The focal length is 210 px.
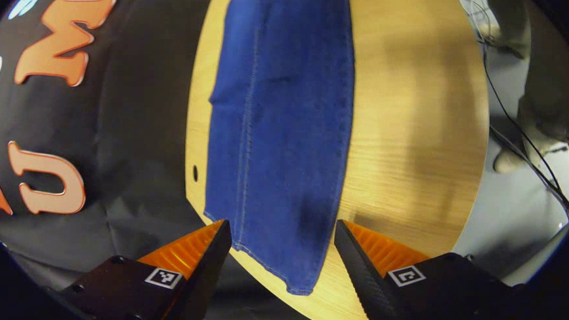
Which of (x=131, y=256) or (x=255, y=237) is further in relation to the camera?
(x=131, y=256)

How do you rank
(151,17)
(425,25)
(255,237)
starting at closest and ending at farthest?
(425,25), (255,237), (151,17)

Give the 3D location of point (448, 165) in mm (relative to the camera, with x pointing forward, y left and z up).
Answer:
(123, -123, -9)

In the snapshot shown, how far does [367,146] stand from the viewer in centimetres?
17.8

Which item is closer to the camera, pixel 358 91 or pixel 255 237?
pixel 358 91

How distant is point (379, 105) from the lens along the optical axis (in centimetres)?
16.4

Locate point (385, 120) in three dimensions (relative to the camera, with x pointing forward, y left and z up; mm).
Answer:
(162, -87, 37)

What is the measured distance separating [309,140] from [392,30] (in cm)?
15.7

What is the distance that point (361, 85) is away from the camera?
17.5cm

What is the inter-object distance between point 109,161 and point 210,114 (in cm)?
44.3

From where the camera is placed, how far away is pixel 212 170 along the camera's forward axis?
478 millimetres

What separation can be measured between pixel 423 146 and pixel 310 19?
8.40 inches

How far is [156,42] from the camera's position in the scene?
0.53 meters

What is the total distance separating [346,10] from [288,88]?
13.2 cm

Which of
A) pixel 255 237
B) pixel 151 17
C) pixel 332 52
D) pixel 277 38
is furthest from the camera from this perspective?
pixel 151 17

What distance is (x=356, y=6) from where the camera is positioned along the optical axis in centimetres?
15.7

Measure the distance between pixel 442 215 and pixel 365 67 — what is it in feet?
0.53

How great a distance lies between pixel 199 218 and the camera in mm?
832

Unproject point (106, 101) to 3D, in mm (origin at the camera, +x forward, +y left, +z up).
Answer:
(486, 595, 198)

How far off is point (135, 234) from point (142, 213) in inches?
4.83

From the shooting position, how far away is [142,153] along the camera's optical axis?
0.62m

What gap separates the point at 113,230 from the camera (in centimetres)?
57.4
